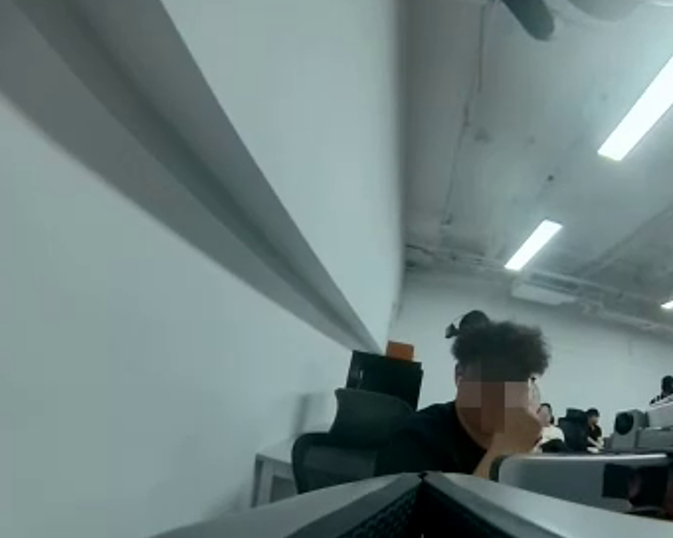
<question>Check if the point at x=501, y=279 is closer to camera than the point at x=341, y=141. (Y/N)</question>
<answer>N.</answer>
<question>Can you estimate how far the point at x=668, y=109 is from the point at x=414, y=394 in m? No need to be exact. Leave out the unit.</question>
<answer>2.2</answer>
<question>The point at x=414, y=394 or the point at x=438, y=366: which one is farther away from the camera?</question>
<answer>point at x=438, y=366</answer>
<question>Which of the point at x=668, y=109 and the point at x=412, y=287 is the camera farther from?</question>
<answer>point at x=412, y=287</answer>
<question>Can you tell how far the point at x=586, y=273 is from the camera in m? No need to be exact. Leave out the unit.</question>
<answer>3.5</answer>
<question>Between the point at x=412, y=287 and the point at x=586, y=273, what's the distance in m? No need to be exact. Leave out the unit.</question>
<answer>2.9</answer>
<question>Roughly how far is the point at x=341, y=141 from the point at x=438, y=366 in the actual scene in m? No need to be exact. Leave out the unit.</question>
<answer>4.1</answer>
